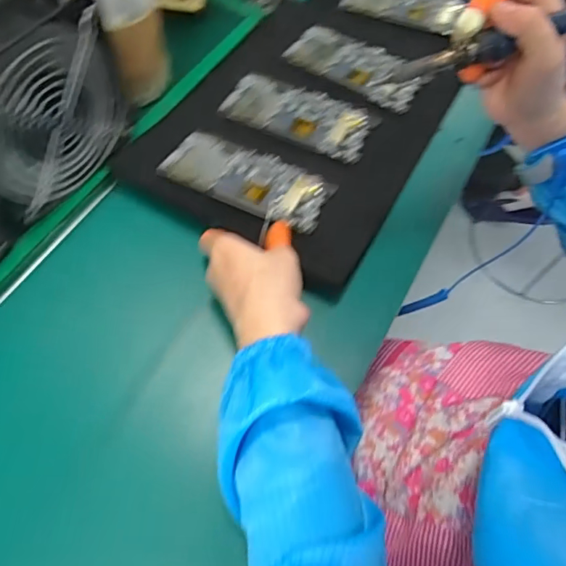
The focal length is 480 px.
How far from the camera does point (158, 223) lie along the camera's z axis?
51.1cm

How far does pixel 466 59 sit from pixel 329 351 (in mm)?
242

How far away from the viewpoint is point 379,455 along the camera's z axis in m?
0.465

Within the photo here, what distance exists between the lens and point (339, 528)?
0.281m

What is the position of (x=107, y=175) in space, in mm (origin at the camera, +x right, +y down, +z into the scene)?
(-165, -101, 453)

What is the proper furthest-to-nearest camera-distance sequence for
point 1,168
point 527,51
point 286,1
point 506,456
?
point 286,1, point 1,168, point 527,51, point 506,456

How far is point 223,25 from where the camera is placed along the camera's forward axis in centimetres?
56.9

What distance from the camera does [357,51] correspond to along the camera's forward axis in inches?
21.67

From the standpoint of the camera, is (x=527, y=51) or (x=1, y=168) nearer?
(x=527, y=51)

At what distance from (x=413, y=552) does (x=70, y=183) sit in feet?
1.389

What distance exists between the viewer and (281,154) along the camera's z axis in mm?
480

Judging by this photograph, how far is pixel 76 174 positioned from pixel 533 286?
3.705 feet

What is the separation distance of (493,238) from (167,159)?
1129mm

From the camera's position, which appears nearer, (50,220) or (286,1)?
(50,220)

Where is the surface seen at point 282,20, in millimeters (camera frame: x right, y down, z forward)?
(0, -313, 577)

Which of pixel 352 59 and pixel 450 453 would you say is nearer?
pixel 450 453

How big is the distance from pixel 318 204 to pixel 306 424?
0.718 ft

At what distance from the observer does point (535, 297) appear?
1.217 meters

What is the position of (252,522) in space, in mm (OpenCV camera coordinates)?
(-19, 147, 295)

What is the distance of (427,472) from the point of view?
0.403 m

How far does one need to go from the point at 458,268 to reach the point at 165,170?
3.596 feet

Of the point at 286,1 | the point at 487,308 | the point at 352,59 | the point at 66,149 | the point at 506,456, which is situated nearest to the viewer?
the point at 506,456

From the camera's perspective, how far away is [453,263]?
1366 millimetres
